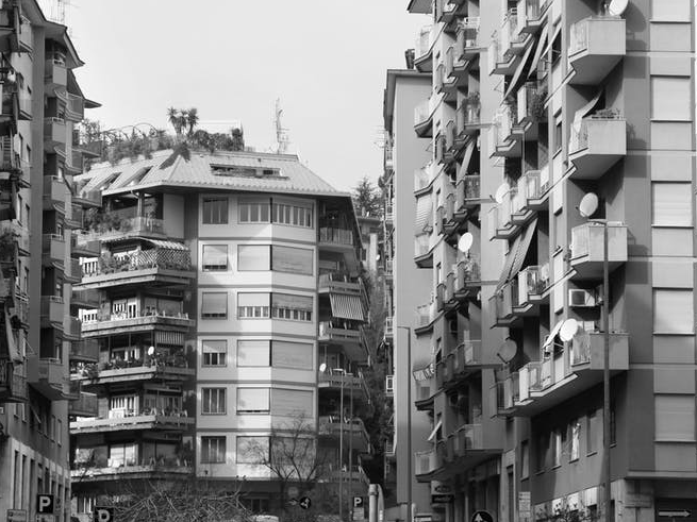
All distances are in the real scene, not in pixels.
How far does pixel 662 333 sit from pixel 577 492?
256 inches

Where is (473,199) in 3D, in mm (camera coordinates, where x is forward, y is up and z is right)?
(68722, 2299, 4638)

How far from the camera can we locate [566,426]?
182ft

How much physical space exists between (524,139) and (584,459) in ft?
37.7

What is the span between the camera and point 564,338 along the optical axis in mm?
50160

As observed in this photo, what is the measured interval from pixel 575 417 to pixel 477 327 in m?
15.1

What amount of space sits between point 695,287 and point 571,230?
12.7ft

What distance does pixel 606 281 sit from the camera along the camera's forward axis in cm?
4696

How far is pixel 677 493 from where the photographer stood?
48748 millimetres

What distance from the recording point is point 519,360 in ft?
202

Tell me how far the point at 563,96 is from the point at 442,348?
24.4m

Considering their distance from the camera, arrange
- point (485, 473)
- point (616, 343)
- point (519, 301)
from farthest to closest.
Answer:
point (485, 473)
point (519, 301)
point (616, 343)

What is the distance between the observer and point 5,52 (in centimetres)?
5960

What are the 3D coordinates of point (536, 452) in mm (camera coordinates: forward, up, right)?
(59630, -6184, 6082)

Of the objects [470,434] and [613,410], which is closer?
[613,410]

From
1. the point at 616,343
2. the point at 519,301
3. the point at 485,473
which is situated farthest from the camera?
the point at 485,473

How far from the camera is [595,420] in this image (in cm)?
5183

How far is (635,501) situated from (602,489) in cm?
125

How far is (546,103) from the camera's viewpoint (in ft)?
184

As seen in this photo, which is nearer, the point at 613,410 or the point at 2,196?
the point at 613,410

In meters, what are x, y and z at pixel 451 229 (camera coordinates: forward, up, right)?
(72.92, 1.26, 4.08)

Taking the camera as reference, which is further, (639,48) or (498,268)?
(498,268)

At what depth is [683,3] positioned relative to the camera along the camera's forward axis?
166 feet
